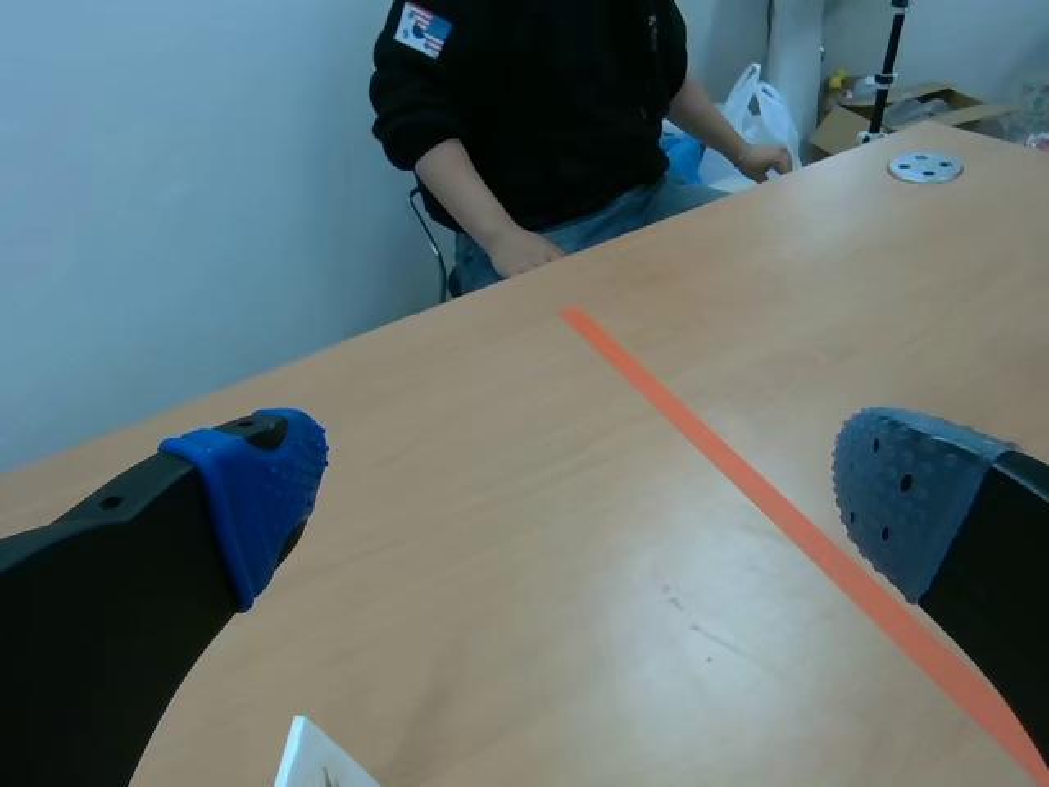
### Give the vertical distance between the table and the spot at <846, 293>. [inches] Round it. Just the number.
0

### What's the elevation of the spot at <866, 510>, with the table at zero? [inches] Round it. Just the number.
10

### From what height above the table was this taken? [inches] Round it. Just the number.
14

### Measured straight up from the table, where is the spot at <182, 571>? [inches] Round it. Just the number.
11

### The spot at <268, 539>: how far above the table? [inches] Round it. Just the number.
11

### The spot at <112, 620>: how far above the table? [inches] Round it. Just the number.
11

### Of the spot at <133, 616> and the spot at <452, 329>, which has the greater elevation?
spot at <133, 616>

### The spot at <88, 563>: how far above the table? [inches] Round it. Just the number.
12

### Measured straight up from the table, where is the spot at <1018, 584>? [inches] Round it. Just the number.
11

